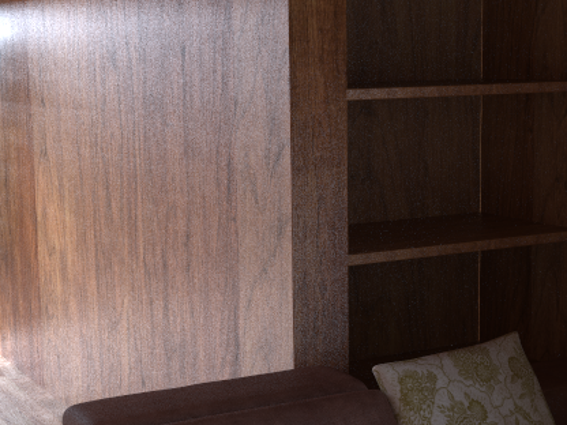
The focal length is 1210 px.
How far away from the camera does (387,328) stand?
335 cm

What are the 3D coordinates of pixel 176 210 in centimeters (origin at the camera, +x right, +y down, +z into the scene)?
(-29, -1, 327)

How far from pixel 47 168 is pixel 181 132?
1.22 metres

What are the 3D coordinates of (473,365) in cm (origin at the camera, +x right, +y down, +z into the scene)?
(40, 33, 256)

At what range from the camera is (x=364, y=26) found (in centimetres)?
321

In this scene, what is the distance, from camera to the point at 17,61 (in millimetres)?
4492

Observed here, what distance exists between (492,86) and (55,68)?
175 centimetres

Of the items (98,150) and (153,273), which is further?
(98,150)

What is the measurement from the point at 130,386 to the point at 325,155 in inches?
51.8

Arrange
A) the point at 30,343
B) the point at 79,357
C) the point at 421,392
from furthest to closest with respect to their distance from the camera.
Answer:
the point at 30,343 > the point at 79,357 > the point at 421,392

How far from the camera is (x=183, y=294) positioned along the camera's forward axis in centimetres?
327

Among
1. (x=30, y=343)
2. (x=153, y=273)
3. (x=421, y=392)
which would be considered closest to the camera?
(x=421, y=392)

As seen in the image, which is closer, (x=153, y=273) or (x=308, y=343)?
(x=308, y=343)

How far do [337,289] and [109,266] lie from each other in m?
1.21

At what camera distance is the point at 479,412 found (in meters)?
2.50

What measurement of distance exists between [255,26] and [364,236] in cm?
62

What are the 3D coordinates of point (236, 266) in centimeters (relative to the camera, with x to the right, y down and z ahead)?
(-12, 13, 296)

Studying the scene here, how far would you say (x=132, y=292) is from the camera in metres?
3.61

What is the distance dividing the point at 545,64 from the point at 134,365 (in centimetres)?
150

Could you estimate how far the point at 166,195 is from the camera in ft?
10.9

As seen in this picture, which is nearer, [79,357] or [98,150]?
[98,150]

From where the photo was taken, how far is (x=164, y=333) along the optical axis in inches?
134

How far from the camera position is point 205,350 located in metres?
3.17
